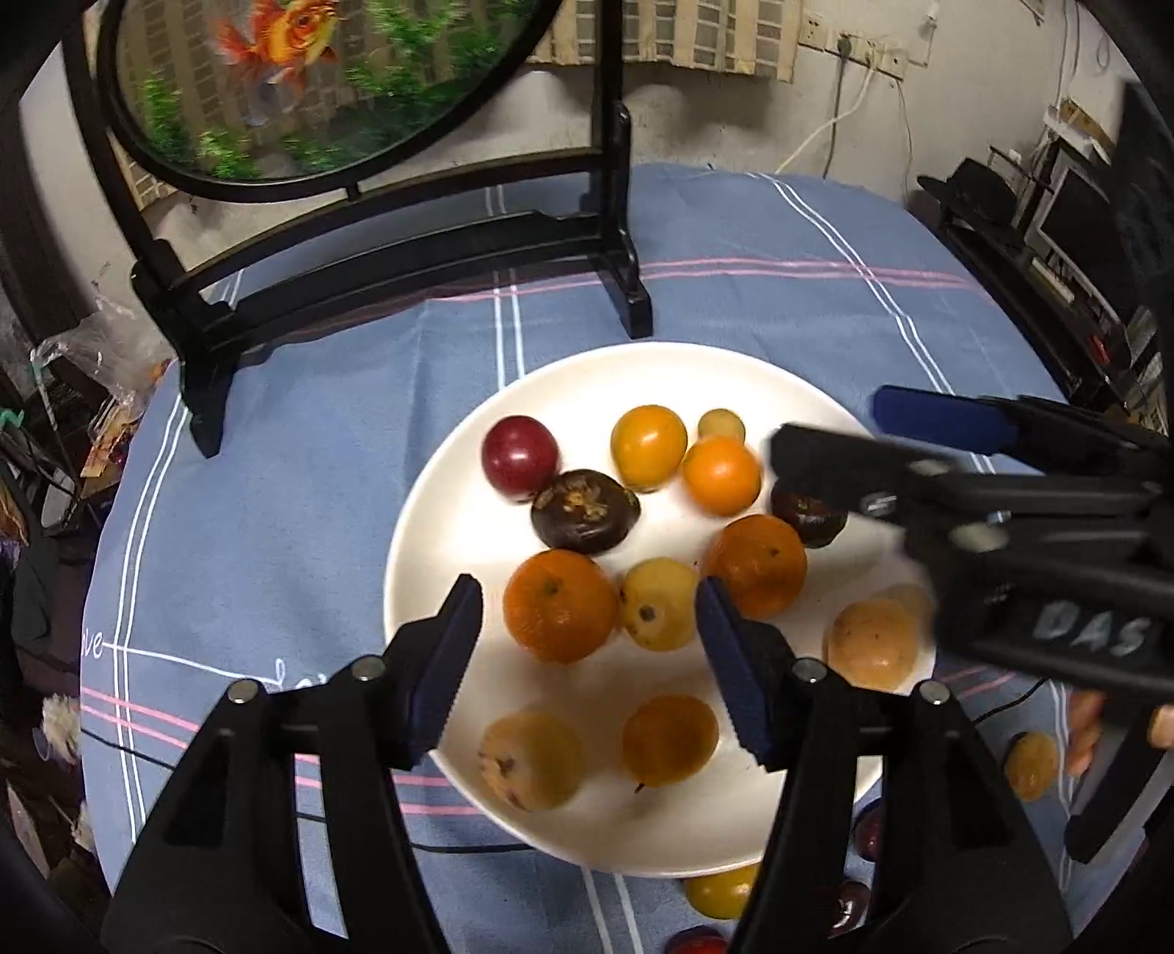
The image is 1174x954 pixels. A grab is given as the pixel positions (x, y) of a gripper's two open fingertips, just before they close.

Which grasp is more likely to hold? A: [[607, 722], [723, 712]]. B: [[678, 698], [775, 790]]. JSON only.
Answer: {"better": "A", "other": "finger_hits_object"}

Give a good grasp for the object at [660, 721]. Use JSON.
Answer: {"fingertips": [[624, 801], [706, 677]]}

